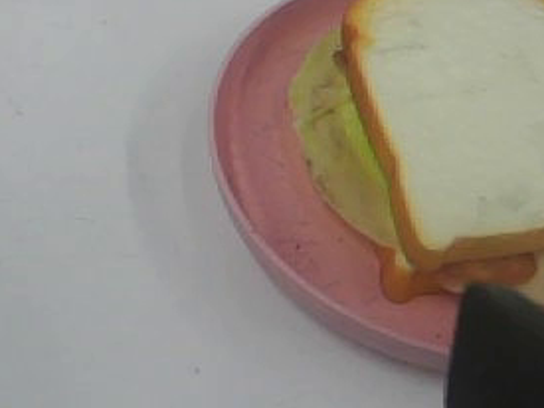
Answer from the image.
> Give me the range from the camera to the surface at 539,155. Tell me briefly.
39.6 cm or so.
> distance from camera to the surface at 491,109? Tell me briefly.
Around 40.6 cm.
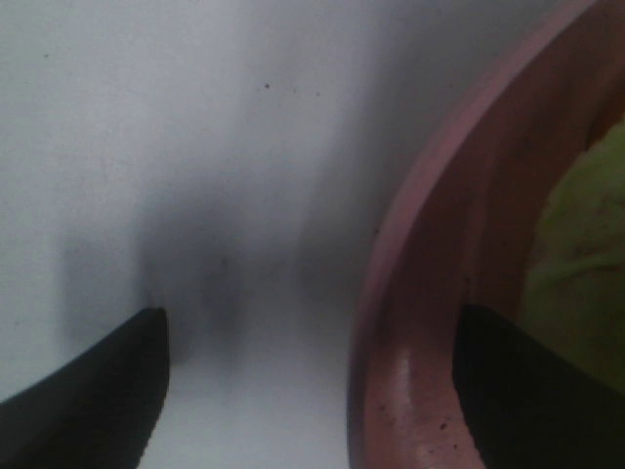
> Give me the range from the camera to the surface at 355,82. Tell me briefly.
11.4 cm or so.
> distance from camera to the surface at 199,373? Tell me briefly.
Around 12.9 cm.
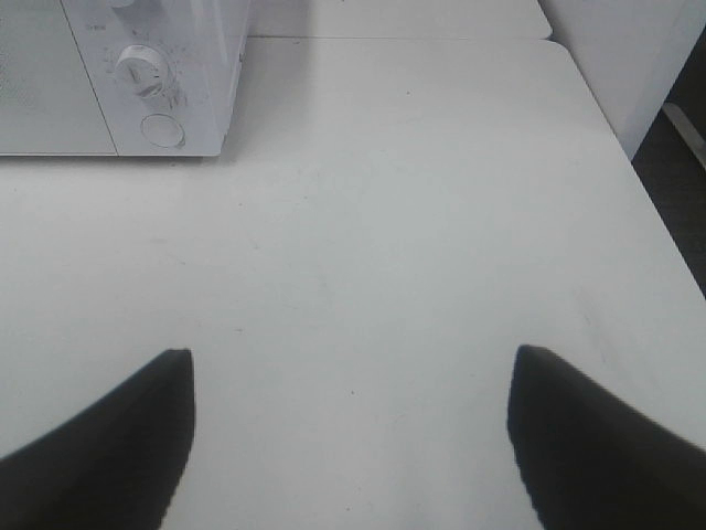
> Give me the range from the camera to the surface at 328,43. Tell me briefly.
68.1 cm or so.
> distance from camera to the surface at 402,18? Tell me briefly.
Around 72.7 cm.
